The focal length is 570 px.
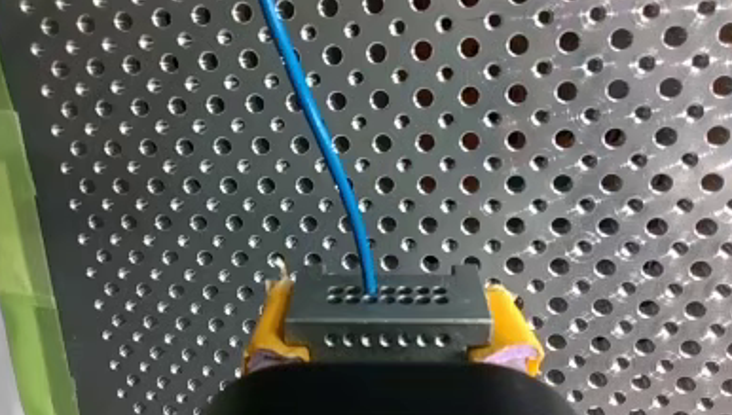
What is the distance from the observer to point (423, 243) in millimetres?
277

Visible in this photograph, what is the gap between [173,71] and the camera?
27.9 cm

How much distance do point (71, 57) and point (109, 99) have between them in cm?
2.6

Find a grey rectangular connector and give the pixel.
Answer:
(389,307)

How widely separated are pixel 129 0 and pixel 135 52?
0.075 ft

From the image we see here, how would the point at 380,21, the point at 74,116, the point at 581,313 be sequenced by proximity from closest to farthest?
1. the point at 380,21
2. the point at 581,313
3. the point at 74,116

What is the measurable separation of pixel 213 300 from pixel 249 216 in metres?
0.06

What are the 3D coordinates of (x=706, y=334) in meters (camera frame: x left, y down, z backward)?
(-0.158, 0.059, -0.261)

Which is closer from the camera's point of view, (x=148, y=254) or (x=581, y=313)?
(x=581, y=313)

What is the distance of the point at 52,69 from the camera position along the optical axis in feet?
0.95

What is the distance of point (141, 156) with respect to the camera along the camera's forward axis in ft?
0.97

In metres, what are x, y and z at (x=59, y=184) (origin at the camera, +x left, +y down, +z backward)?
(0.164, -0.012, -0.312)

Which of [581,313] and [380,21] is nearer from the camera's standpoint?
[380,21]

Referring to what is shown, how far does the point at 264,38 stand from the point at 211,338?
166 mm

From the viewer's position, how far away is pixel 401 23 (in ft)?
0.82

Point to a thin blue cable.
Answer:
(317,126)

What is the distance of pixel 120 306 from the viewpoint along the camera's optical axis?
1.080 ft

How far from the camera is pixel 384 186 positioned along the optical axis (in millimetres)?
276

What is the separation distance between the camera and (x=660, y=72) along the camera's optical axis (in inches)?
9.11
